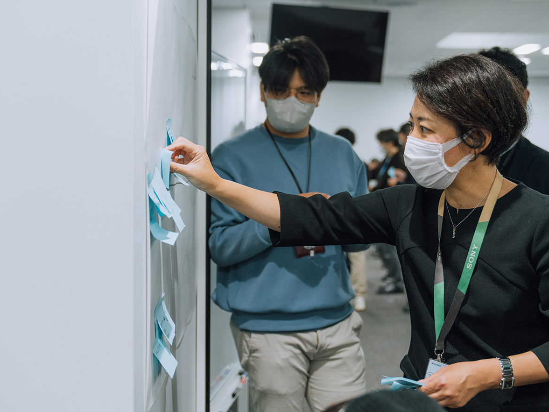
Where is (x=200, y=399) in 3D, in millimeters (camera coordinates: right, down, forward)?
(-205, 533, 1295)

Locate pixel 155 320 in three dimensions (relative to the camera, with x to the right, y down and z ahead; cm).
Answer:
(-20, 19, 80)

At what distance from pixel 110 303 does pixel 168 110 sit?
37 centimetres

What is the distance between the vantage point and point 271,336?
127 centimetres

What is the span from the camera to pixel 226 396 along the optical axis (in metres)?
1.86

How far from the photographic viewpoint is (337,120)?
9.15 metres

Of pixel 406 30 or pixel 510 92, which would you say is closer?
pixel 510 92

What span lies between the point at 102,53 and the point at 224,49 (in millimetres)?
3504

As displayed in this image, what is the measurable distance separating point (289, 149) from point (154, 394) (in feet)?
2.59

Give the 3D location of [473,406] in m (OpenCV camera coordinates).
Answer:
(0.40, 0.40, 0.92)

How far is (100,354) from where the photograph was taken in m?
0.66

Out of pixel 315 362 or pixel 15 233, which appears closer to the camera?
pixel 15 233

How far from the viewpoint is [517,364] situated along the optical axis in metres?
0.85

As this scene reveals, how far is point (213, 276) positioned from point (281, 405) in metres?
0.59

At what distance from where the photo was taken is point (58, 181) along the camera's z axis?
0.64 meters

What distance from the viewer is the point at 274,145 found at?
1.36m

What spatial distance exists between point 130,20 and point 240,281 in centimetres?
82

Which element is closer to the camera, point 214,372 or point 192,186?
point 192,186

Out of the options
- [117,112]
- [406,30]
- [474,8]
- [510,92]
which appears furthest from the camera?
[406,30]

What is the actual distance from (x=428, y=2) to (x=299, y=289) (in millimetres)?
4248

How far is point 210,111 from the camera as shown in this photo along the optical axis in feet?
4.20

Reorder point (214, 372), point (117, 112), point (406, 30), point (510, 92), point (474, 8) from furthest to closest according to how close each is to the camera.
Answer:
1. point (406, 30)
2. point (474, 8)
3. point (214, 372)
4. point (510, 92)
5. point (117, 112)

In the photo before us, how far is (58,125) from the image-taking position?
636 mm
